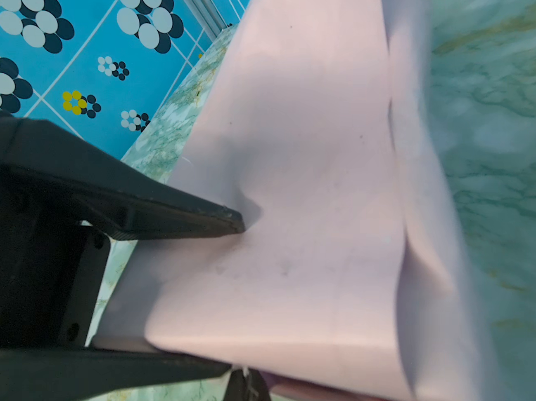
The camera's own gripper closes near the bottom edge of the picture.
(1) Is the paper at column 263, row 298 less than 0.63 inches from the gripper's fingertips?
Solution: no
